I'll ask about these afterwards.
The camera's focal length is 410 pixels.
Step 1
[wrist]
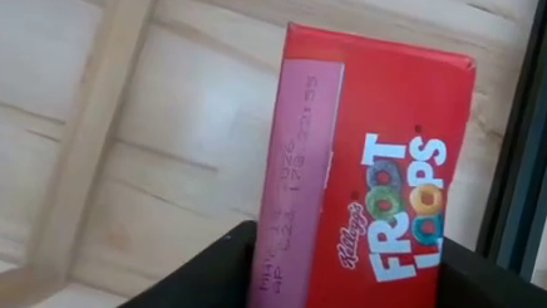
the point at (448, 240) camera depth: 8.8 centimetres
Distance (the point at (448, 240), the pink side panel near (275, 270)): 4.0 centimetres
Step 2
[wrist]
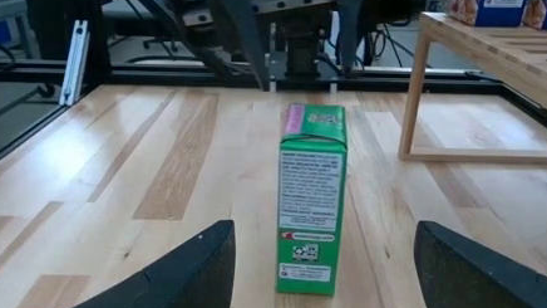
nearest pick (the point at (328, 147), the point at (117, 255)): the point at (328, 147)
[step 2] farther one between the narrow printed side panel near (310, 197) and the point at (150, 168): the point at (150, 168)
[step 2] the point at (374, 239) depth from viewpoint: 36.5 centimetres
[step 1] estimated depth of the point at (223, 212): 20.9 centimetres
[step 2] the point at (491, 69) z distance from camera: 28.7 centimetres
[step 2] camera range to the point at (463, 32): 33.8 centimetres
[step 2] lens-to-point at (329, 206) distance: 26.4 centimetres
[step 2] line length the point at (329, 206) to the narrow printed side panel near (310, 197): 1.4 centimetres
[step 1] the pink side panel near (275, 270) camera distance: 7.9 centimetres
